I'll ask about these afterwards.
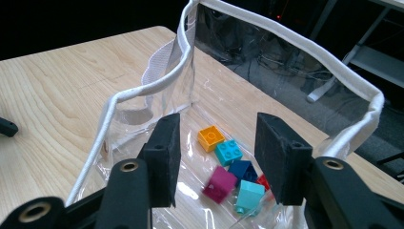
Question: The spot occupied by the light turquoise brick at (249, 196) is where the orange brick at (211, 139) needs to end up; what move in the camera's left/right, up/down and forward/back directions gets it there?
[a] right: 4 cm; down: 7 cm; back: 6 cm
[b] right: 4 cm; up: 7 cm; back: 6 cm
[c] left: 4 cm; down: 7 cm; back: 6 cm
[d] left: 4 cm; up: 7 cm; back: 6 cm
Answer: [a] right: 4 cm; down: 7 cm; back: 6 cm

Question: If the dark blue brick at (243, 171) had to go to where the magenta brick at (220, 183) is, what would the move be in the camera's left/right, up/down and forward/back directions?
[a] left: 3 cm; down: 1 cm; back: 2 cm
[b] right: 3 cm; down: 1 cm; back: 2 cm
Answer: [a] left: 3 cm; down: 1 cm; back: 2 cm

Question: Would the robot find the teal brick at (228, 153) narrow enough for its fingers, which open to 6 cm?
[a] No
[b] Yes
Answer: [b] Yes

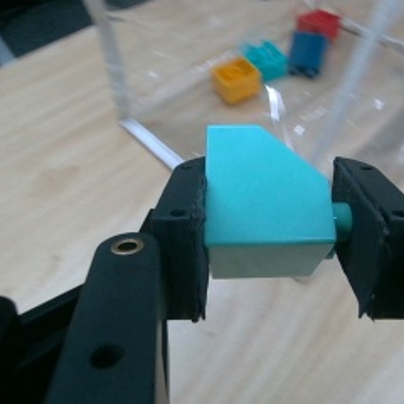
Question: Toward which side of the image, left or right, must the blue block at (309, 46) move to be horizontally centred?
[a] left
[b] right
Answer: [a] left

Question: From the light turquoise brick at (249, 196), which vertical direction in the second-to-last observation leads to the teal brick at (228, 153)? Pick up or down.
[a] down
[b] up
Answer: [b] up

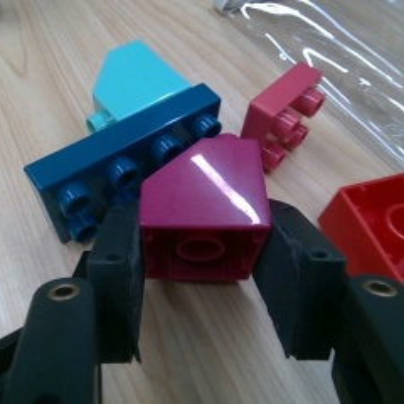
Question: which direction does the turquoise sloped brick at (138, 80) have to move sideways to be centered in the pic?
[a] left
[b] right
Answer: [b] right

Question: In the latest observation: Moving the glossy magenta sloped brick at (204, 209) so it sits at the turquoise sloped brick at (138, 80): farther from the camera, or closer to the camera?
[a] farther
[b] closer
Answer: [a] farther

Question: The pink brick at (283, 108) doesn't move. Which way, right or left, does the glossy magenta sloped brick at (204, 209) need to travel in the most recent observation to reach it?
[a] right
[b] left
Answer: [a] right

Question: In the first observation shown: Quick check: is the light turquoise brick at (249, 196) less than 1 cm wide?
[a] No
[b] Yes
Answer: [a] No

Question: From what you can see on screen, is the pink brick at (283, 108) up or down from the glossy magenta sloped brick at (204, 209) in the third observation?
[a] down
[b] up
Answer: [b] up

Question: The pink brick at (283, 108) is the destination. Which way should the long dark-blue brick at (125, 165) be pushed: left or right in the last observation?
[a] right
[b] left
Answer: [a] right

